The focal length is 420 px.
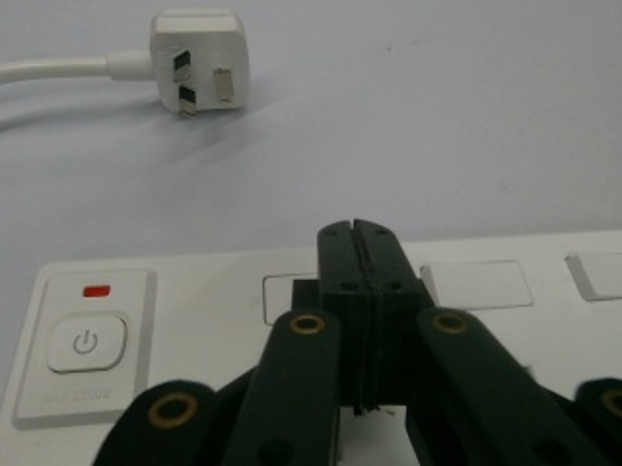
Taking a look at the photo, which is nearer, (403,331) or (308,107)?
(403,331)

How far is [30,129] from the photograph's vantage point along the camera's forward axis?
17.4 centimetres

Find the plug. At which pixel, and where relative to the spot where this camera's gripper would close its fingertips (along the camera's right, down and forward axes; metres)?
(197,47), offset (-0.051, -0.077, 0.044)

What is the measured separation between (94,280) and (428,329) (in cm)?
8.8

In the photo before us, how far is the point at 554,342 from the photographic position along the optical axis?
0.366 ft

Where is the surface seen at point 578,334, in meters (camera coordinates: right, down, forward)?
(0.072, 0.027, 0.113)

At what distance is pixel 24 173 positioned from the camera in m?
0.162

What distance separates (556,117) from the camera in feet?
0.629

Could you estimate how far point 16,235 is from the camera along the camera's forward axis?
0.148 m

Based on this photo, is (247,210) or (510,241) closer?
(510,241)

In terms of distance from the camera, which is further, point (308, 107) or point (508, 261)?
point (308, 107)

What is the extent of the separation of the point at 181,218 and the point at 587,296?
13.2 centimetres

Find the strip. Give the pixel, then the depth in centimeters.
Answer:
(498, 286), 11.8 centimeters

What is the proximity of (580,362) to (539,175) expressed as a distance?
0.293 feet

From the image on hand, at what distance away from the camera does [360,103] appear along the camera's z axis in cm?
19.0

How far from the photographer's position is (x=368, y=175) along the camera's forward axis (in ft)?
0.555

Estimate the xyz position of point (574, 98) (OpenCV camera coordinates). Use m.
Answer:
(0.124, -0.064, 0.199)

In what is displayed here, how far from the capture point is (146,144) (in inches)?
6.79

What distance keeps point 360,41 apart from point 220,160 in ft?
0.333
